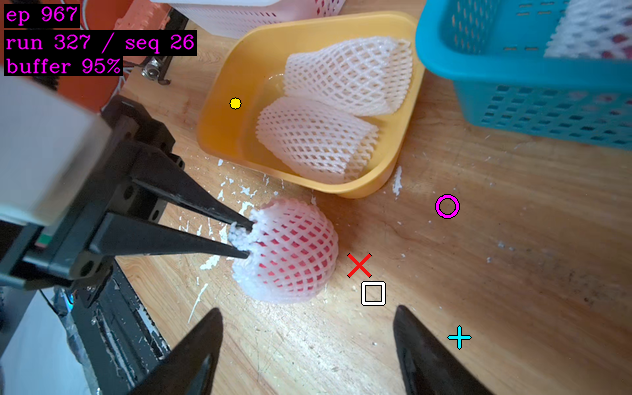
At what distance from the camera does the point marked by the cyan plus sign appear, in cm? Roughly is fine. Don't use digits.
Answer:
Seventeen centimetres.
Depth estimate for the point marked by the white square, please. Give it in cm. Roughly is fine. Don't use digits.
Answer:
Twenty centimetres.
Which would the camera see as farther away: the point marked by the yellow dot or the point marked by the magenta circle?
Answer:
The point marked by the yellow dot.
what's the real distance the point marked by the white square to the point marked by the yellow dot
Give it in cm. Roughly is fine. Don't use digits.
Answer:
Twenty-eight centimetres.
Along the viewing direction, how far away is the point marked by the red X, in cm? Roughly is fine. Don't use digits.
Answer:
Twenty-one centimetres.
